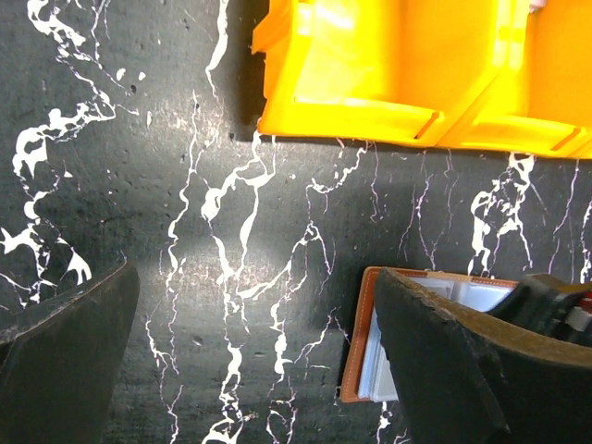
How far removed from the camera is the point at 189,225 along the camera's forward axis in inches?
9.69

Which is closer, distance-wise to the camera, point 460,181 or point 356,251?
point 356,251

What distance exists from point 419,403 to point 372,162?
0.668 ft

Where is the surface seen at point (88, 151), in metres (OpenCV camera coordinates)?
(-0.119, -0.041, 0.219)

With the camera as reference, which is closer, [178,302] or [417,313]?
[417,313]

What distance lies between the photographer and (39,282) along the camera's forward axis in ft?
0.711

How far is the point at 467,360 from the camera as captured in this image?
3.36 inches

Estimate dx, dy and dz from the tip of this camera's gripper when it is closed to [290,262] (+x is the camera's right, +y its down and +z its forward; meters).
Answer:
(0.012, 0.008, 0.128)

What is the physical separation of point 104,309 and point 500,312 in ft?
0.576

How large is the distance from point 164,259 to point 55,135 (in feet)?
0.309

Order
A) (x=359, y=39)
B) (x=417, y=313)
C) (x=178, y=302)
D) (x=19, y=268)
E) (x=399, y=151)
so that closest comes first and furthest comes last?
(x=417, y=313)
(x=19, y=268)
(x=178, y=302)
(x=359, y=39)
(x=399, y=151)

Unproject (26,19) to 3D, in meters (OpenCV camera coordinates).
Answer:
(-0.144, -0.108, 0.199)

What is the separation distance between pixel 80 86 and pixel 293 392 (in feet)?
0.803

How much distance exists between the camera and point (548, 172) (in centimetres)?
35.7

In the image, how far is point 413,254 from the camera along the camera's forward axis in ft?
1.033

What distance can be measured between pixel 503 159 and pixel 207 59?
24.5 centimetres

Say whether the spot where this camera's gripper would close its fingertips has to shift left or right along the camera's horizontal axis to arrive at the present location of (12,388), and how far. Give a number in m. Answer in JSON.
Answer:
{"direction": "left", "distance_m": 0.037}

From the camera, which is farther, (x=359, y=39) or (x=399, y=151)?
(x=399, y=151)

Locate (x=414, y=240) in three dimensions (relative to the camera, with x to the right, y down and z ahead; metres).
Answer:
(0.089, 0.014, 0.314)

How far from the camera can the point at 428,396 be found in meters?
0.104

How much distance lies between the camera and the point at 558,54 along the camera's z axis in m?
0.313

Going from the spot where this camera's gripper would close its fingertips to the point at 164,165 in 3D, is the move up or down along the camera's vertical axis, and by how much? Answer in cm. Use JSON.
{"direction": "up", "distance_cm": 5.4}

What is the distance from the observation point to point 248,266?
0.265m

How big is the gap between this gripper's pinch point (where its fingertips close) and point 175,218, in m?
0.113

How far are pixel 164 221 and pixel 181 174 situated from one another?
31 millimetres

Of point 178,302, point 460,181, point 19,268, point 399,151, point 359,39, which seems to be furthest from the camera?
point 460,181

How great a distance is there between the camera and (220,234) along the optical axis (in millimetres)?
255
